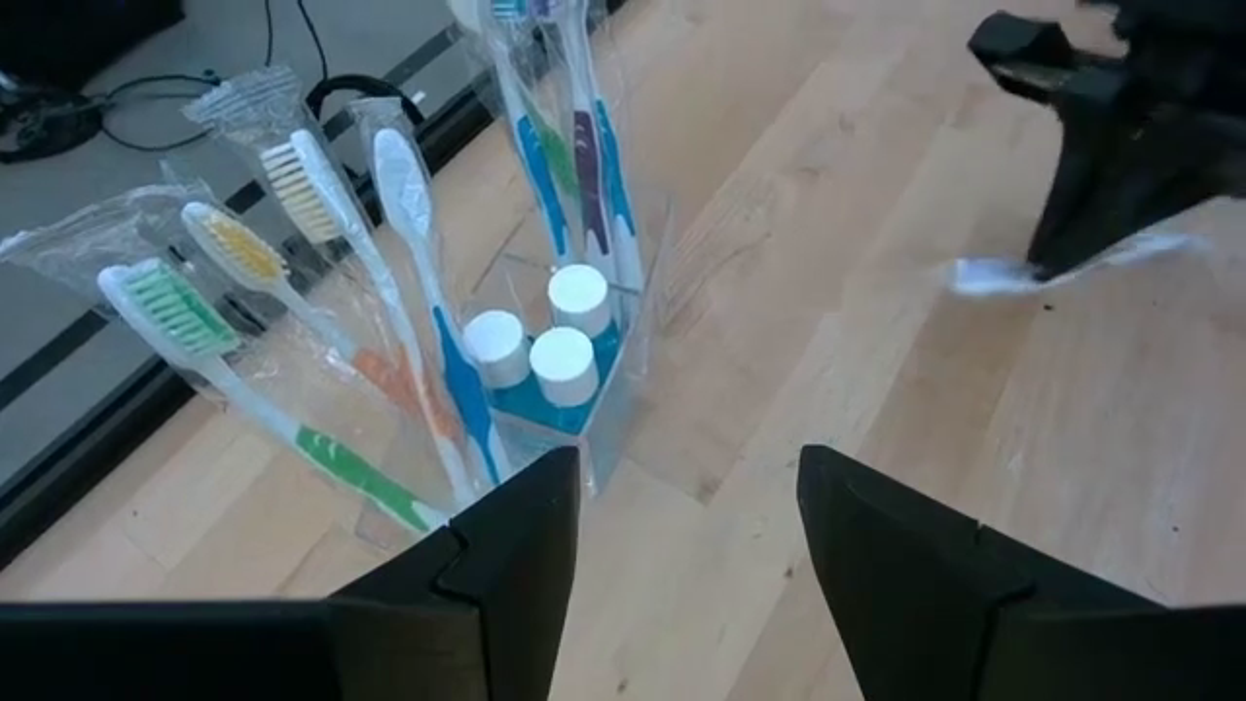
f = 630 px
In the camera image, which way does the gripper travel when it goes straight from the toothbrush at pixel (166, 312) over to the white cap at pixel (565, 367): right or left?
right

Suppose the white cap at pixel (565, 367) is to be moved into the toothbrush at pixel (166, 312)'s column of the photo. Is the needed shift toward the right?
no

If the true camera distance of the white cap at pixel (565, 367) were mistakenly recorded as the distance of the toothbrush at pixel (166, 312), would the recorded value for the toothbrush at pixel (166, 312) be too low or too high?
too high

